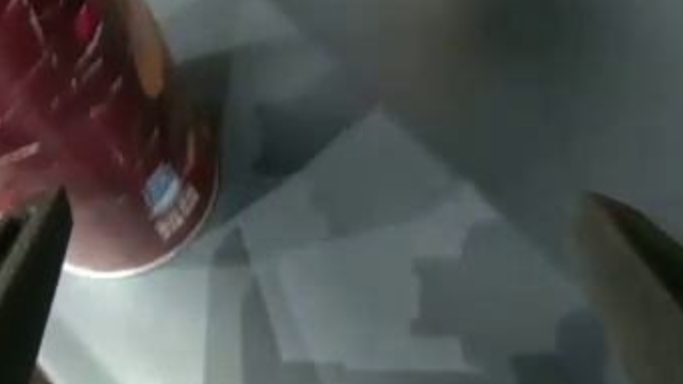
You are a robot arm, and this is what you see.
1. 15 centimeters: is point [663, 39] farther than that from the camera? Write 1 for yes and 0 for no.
1
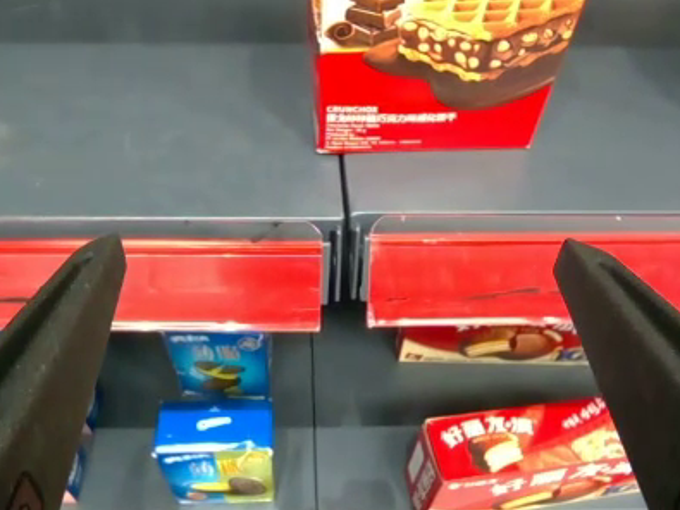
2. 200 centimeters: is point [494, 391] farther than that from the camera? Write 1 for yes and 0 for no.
0
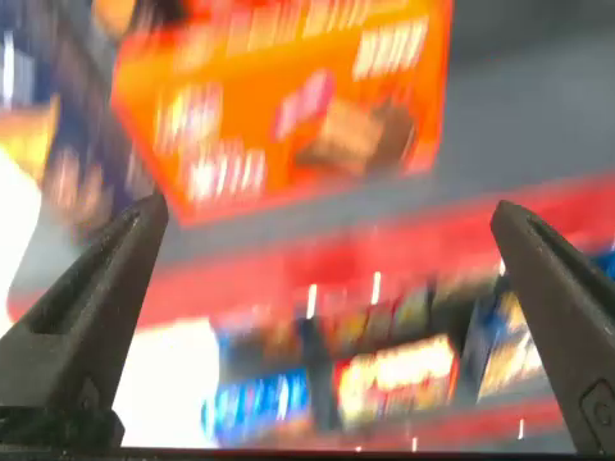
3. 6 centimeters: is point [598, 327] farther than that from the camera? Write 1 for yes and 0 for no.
1
